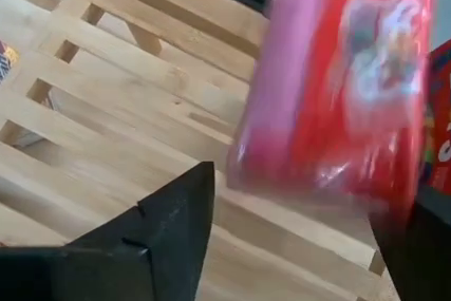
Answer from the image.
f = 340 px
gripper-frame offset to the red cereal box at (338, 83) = 0.8 cm to the right, 3.5 cm up and 1.9 cm back
